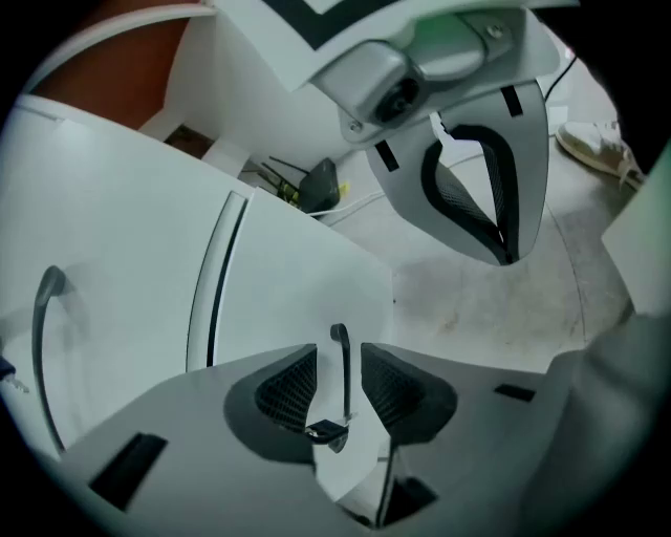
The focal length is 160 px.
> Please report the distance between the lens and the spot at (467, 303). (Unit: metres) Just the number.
0.191
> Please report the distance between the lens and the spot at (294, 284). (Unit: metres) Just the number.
0.107
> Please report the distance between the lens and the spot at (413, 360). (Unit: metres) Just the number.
0.066
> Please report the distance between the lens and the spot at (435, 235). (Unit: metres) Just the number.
0.087
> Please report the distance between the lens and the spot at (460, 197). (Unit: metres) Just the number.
0.073
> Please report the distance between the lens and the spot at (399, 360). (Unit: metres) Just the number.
0.069
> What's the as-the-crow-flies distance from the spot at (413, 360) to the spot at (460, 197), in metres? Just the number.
0.091
